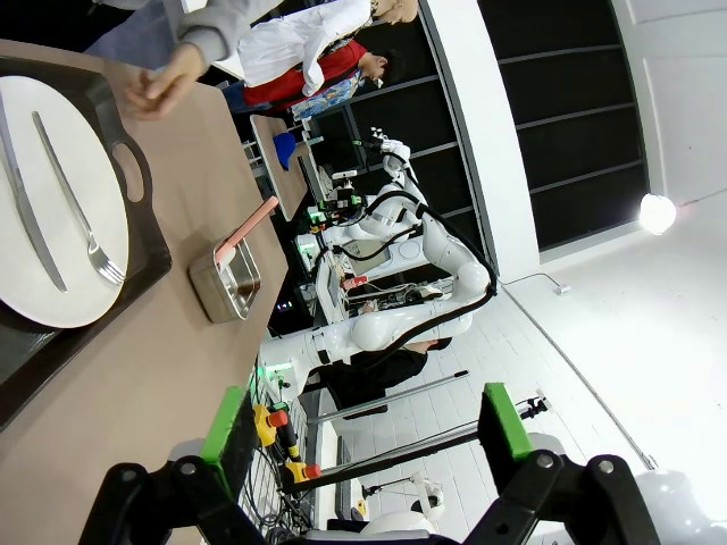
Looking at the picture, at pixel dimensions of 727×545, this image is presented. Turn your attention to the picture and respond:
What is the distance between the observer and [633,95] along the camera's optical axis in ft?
14.40

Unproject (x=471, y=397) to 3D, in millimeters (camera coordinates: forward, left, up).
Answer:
(3457, -966, -1049)

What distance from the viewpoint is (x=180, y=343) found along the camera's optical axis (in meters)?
0.52

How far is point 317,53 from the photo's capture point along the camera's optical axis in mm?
1562

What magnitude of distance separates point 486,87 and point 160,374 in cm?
473.6

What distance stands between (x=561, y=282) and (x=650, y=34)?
134.10 inches

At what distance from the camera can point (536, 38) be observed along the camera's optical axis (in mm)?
4100

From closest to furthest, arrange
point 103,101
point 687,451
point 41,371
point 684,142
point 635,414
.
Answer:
point 41,371 → point 103,101 → point 687,451 → point 635,414 → point 684,142

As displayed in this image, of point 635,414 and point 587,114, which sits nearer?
point 635,414

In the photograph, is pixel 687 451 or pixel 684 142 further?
pixel 684 142

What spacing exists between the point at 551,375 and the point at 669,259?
2.34 meters

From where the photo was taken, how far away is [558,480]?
0.296ft

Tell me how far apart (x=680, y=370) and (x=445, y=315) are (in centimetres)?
292.1

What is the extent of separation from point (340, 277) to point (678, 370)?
2.89 metres

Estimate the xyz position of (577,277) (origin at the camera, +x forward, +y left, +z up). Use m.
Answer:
(4.446, -2.548, 0.016)

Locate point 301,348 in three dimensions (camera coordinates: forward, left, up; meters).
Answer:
(1.172, 0.175, -0.199)

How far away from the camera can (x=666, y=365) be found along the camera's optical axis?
9.057ft

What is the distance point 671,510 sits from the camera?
0.52 meters

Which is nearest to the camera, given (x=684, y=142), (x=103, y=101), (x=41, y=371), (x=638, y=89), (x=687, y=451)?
(x=41, y=371)

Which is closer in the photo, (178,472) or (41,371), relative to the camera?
(178,472)

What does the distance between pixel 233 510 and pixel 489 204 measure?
4.96 m

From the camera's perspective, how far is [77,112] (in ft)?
1.19

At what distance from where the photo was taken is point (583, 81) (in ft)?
14.15
